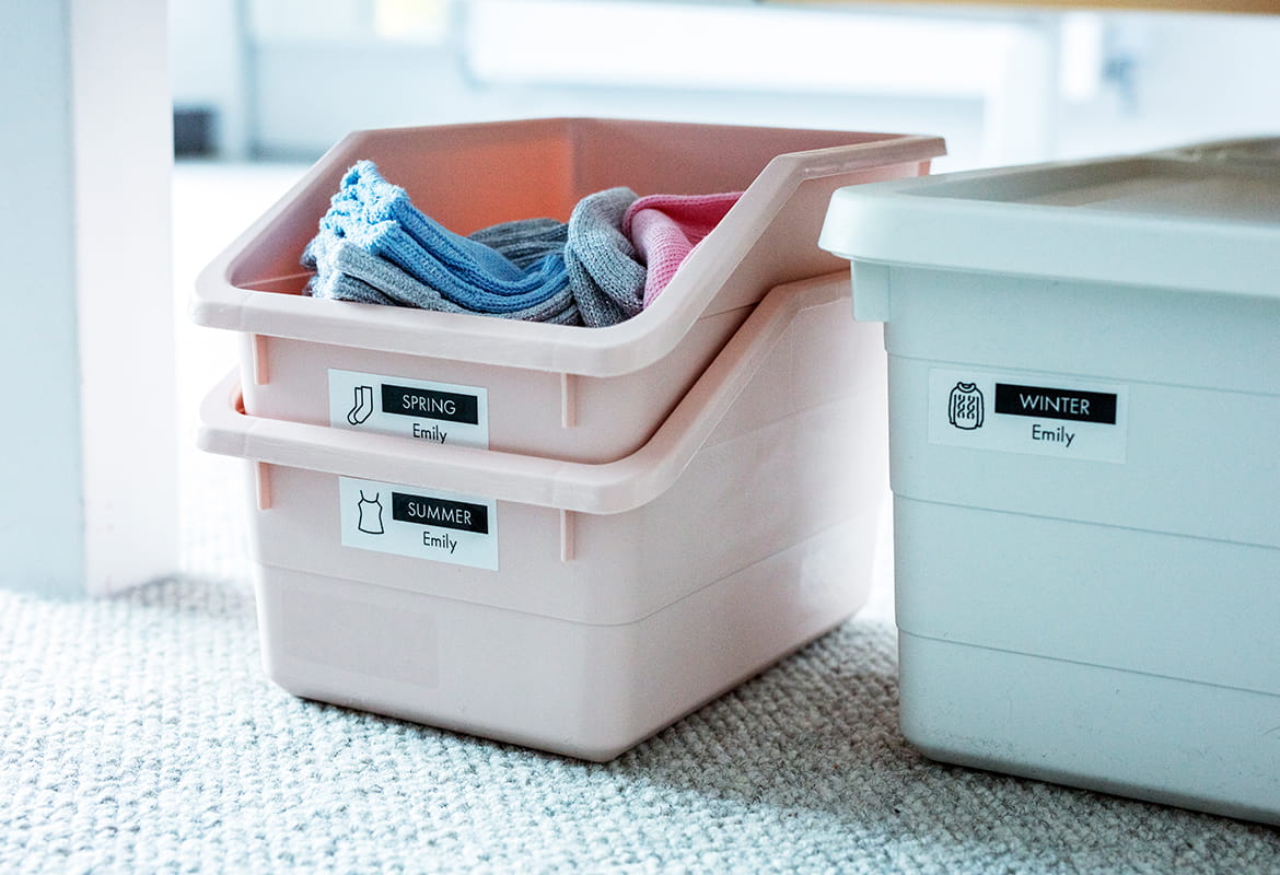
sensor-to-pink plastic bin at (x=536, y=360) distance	905 millimeters
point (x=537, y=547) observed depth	940 millimeters
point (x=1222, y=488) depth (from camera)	871 millimeters
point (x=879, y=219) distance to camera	900 millimeters
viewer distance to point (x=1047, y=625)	918 millimeters
